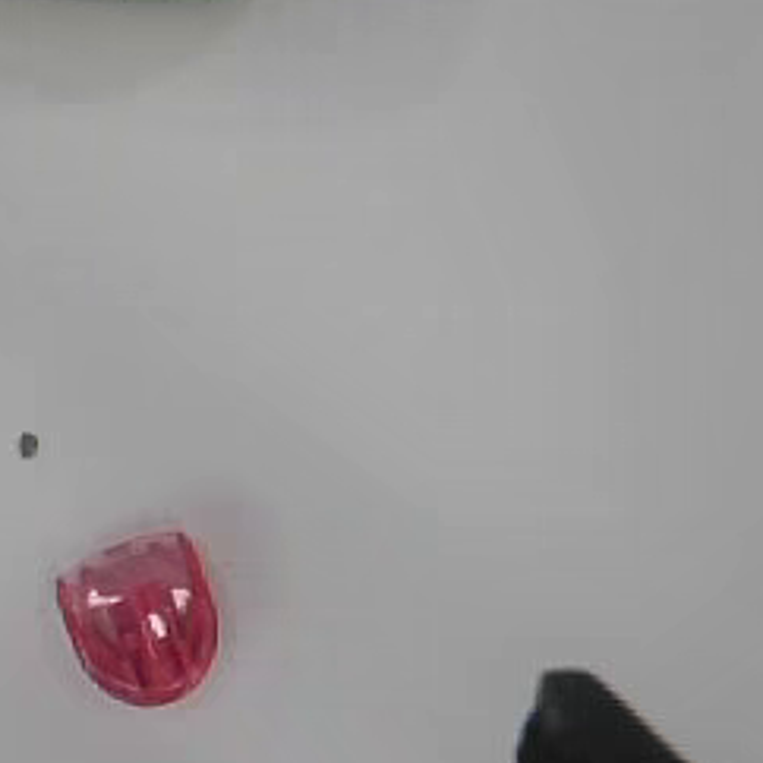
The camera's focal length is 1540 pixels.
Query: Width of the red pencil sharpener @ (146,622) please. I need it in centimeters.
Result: 3.7cm.
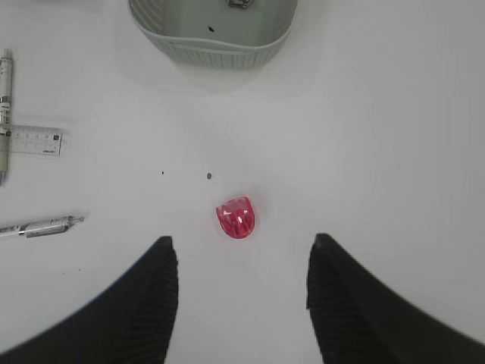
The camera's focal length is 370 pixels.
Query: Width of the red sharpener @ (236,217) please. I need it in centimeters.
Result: 3.7cm.
